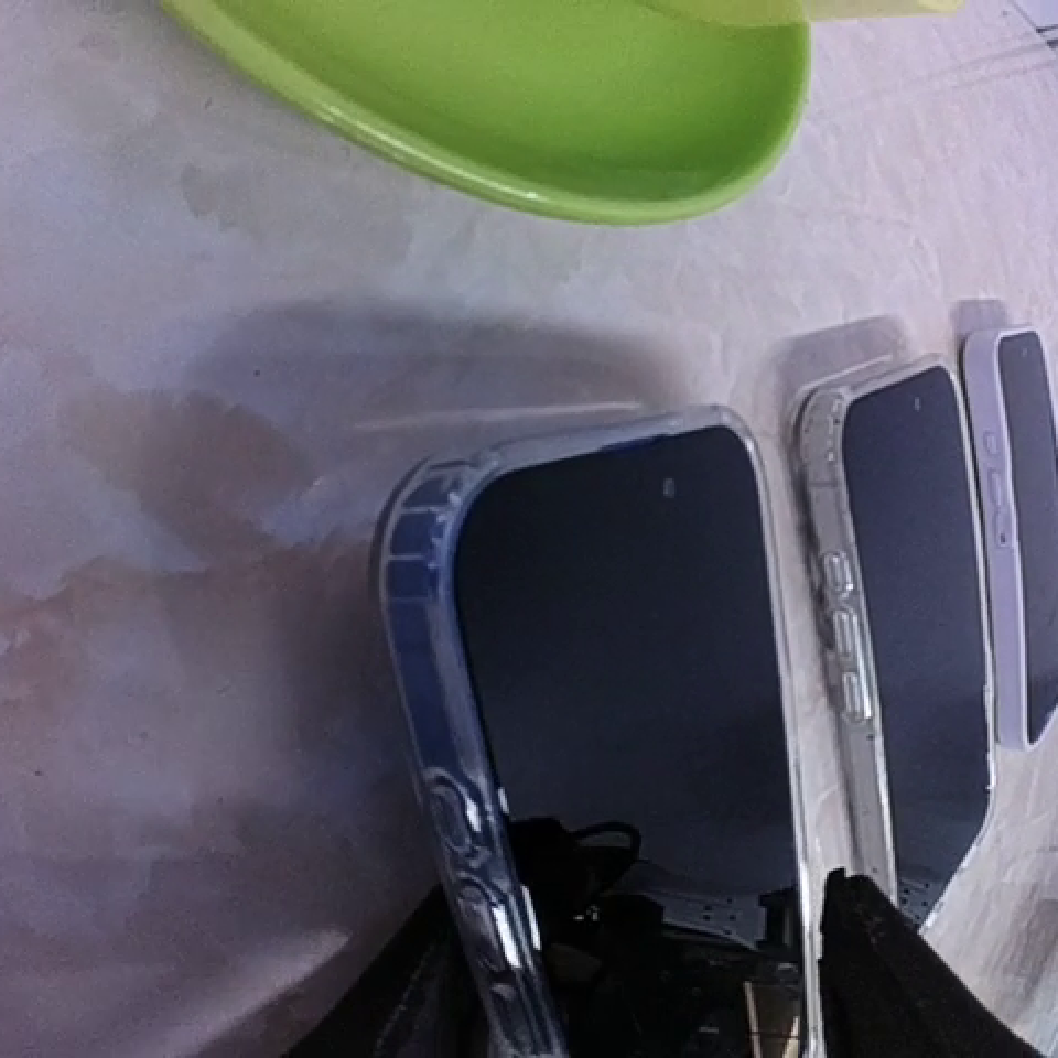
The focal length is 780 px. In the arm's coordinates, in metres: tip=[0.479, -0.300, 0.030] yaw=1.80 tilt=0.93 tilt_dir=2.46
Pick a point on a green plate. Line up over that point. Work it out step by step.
Green plate: pixel (532, 100)
Going straight down, the gripper lands at: (651, 915)
Gap right in the picture ≈ -0.009 m
Gap up in the picture ≈ 0.115 m
Picture right, in the arm's axes = (cos(yaw), sin(yaw)) = (cos(1.80), sin(1.80)) = (-0.227, 0.974)
Picture up, in the arm's axes = (-sin(yaw), cos(yaw)) = (-0.974, -0.227)
Move = gap right · picture right + gap up · picture up = -0.009 · (-0.227, 0.974) + 0.115 · (-0.974, -0.227) = (-0.110, -0.035) m
New position = tip + move = (0.479, -0.300) + (-0.110, -0.035) = (0.369, -0.335) m
Distance to move = √((-0.110)² + (-0.035)²) = 0.115 m
Lined up to begin with (within 0.02 m)? 0.115 ≥ 0.02, so no
